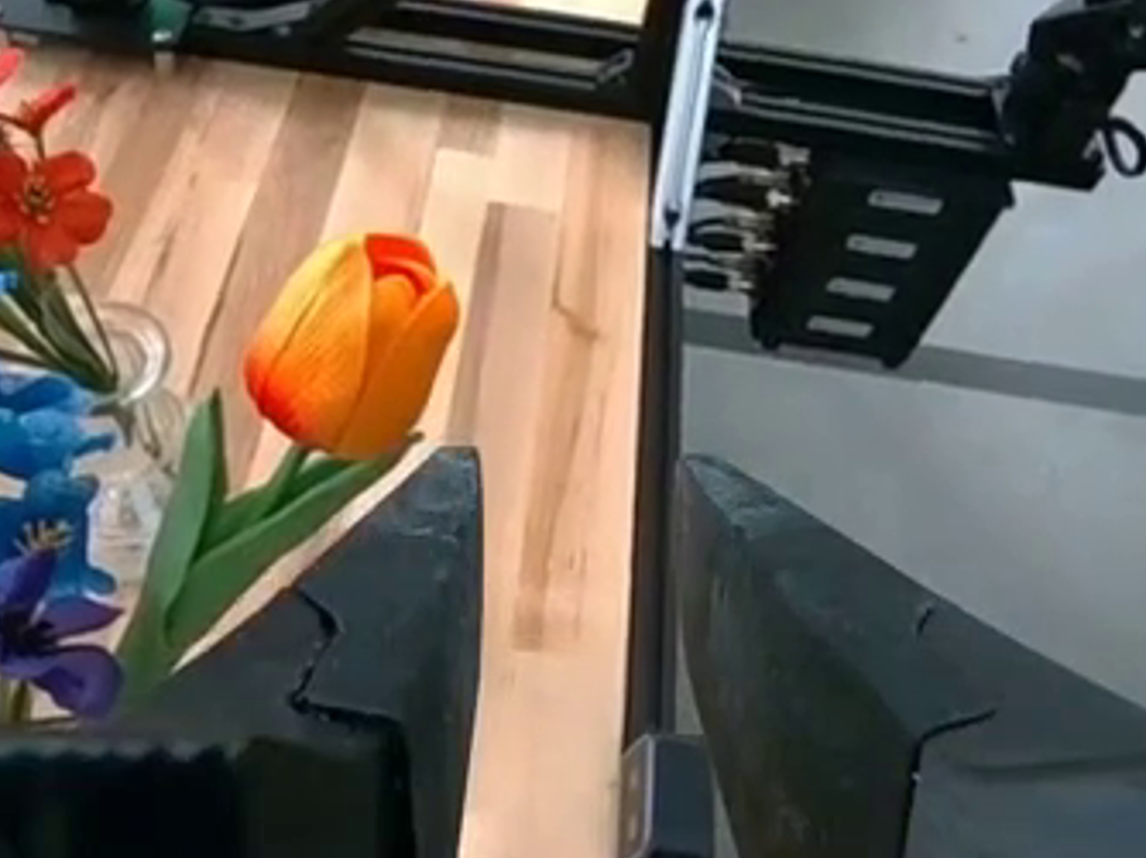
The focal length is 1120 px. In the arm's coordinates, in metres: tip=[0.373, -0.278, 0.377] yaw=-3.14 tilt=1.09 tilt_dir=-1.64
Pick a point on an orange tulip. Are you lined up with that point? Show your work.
Orange tulip: pixel (365, 314)
Spot straight below the gripper: below the picture
Gap right in the picture ≈ -0.025 m
Gap up in the picture ≈ 0.071 m
Picture right, in the arm's axes = (cos(yaw), sin(yaw)) = (cos(-3.14), sin(-3.14)) = (-1.000, -0.002)
Picture up, in the arm's axes = (-sin(yaw), cos(yaw)) = (0.002, -1.000)
Move = gap right * picture right + gap up * picture up = -0.025 * (-1.000, -0.002) + 0.071 * (0.002, -1.000) = (0.025, -0.071) m
New position = tip + move = (0.373, -0.278) + (0.025, -0.071) = (0.398, -0.349) m
Length of the move = sqrt(0.025^2 + (-0.071)^2) = 0.075 m
Lined up (within 0.02 m)? 0.075 >= 0.02, so no
